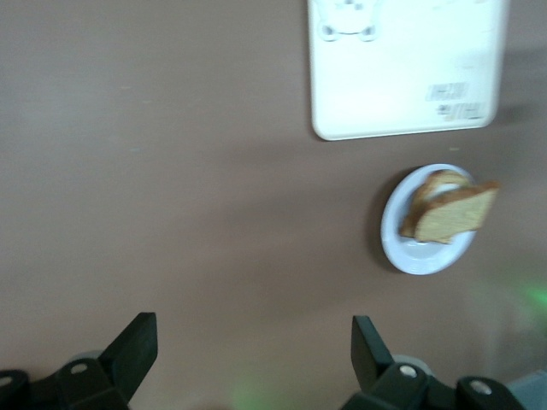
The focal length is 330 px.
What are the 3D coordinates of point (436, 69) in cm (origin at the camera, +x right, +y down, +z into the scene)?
(28.9, -25.1, 59.3)

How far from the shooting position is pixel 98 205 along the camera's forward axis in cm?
47.6

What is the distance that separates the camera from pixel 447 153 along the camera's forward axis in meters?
0.650

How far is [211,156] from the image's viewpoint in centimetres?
50.9

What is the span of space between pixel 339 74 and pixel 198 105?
0.234 meters

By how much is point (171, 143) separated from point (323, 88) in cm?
25.6

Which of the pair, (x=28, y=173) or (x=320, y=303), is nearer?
(x=28, y=173)

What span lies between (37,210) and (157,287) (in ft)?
0.663

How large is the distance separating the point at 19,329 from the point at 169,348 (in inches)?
8.62

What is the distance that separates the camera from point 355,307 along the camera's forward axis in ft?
2.184

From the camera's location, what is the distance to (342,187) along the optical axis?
1.946 ft

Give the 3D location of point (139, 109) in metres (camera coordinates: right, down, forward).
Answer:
(-0.192, -0.139, 0.463)

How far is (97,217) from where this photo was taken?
1.571ft

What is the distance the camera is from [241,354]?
1.993 ft

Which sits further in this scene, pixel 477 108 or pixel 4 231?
pixel 477 108

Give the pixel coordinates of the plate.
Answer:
(402, 251)

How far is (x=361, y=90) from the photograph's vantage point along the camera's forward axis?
0.558m

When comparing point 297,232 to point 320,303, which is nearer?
point 297,232
